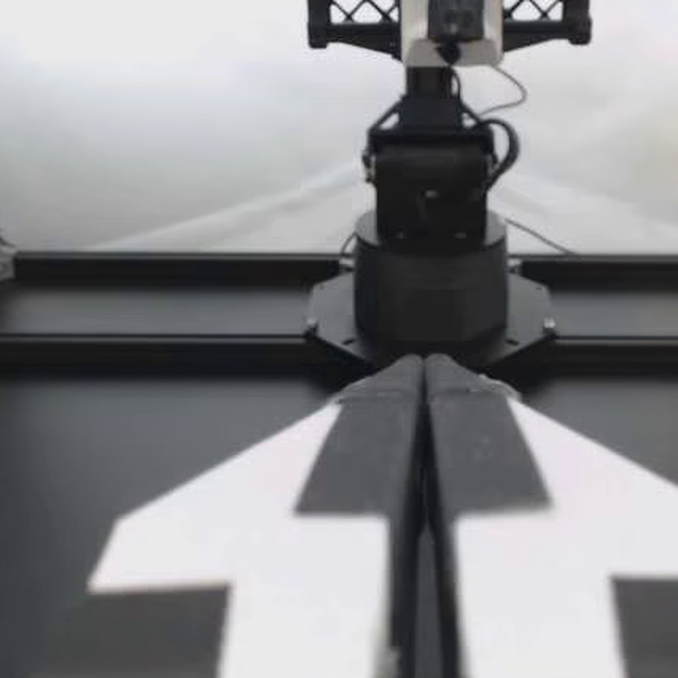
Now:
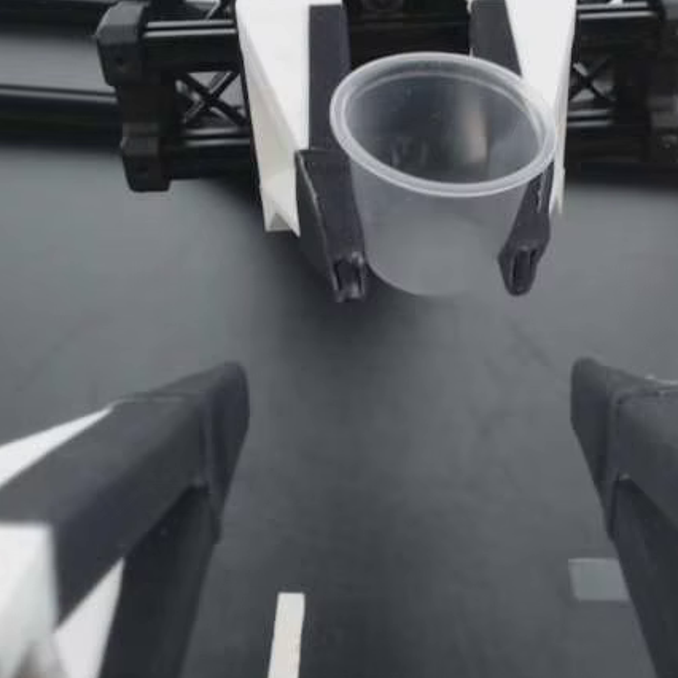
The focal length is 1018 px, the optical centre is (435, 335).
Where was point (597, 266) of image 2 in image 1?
[634, 446]
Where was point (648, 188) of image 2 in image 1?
[671, 381]
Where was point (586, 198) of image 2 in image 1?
[624, 392]
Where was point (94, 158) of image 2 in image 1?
[264, 390]
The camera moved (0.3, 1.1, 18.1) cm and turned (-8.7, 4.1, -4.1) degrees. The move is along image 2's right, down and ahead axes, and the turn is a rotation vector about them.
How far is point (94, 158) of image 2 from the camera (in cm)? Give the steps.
Match in image 1: (264, 390)
Lens distortion: small
Corrected for the turn = (264, 390) rotated by (8.7, -4.1, 4.1) degrees = (189, 219)
Shift in x = 189 − 94 = 95 px
Pixels from centre = 189 − 435 = -246 px
Depth = (focal length × move right − pixels from centre × move ahead) / shift = (1018 × 0.3 − (-246) × 18.1) / 95 = (305.4 − (-4452.6)) / 95 = 4758 / 95 = 50.1 cm
